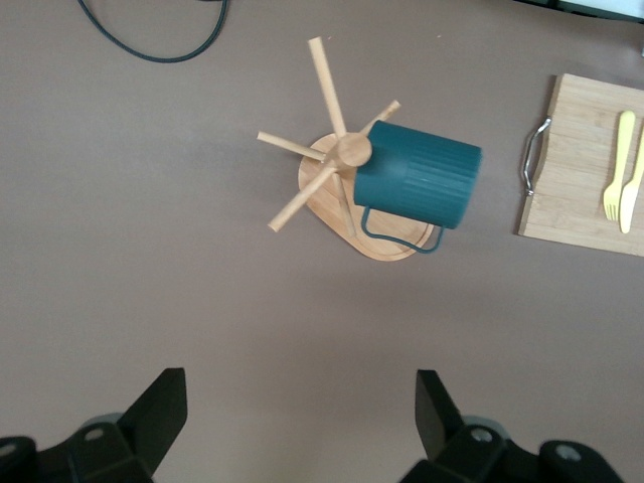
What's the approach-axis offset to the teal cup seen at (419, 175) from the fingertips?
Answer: approximately 163 millimeters
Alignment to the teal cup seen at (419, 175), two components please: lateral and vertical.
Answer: right 86 millimeters, then up 106 millimeters
